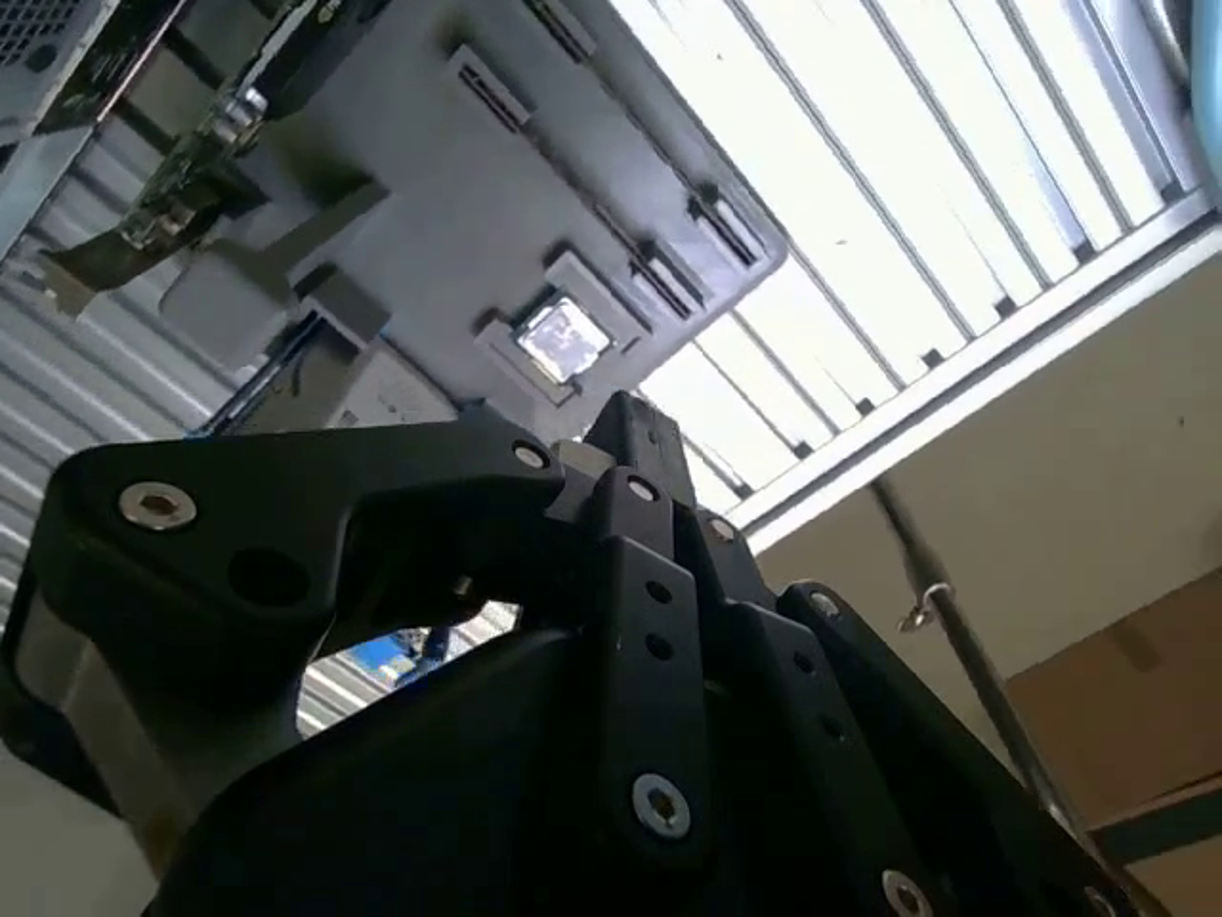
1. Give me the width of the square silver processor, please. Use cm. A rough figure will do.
4 cm
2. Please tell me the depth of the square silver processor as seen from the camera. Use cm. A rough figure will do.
35 cm
